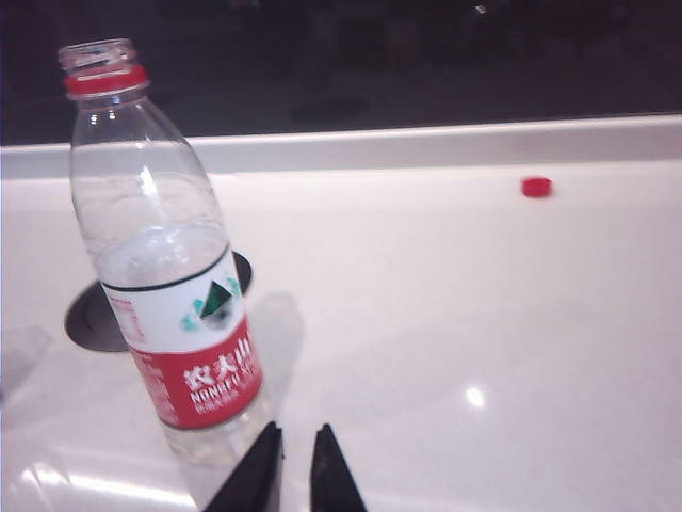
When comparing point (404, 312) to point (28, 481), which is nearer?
point (28, 481)

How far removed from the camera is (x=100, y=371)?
37.1 centimetres

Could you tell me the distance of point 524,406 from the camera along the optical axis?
30.0 centimetres

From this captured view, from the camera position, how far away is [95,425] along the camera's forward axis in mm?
323

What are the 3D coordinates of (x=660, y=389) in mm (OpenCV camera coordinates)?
(194, 84, 301)

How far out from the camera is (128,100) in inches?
7.77

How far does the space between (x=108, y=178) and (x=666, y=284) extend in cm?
41.0

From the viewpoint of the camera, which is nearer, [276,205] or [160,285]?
[160,285]

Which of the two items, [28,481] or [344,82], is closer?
[28,481]

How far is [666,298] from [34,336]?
521mm

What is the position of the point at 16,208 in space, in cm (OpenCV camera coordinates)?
(-48.7, -6.8, 71.6)

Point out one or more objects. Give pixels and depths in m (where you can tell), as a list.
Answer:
- red cap (538, 187): 0.564 m
- uncapped mineral water bottle (172, 277)

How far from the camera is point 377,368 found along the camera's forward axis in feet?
1.123

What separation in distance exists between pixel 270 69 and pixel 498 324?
1.603ft

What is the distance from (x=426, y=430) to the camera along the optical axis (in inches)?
11.50

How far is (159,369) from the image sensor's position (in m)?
0.240

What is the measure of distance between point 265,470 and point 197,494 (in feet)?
0.731

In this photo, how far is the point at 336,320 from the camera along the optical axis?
39.7cm
